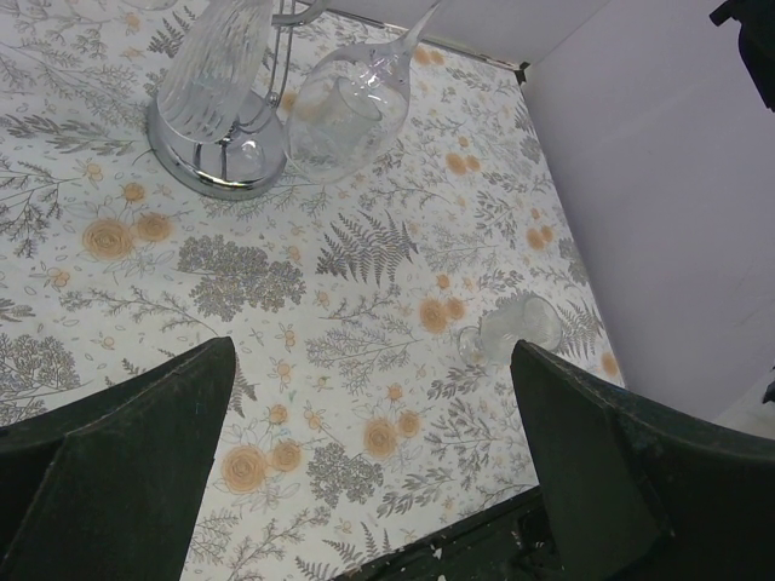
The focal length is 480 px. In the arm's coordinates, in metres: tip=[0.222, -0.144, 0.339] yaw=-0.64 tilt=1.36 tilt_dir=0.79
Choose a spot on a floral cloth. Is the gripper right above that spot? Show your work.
Floral cloth: pixel (365, 441)
Spot straight below the gripper: (164, 453)
Offset right in the image ≈ 0.192 m
Offset up in the image ≈ 0.026 m
Image right, in the arm's axes = (cos(yaw), sin(yaw)) = (cos(-0.64), sin(-0.64)) = (0.802, -0.597)
Image up, in the arm's axes = (-sin(yaw), cos(yaw)) = (0.597, 0.802)
Move = offset right * image right + offset up * image up = 0.192 * (0.802, -0.597) + 0.026 * (0.597, 0.802) = (0.170, -0.094) m
New position = tip + move = (0.222, -0.144) + (0.170, -0.094) = (0.392, -0.238) m
Length of the move = sqrt(0.170^2 + (-0.094)^2) = 0.194 m
Lined up (within 0.02 m)? 0.194 >= 0.02, so no
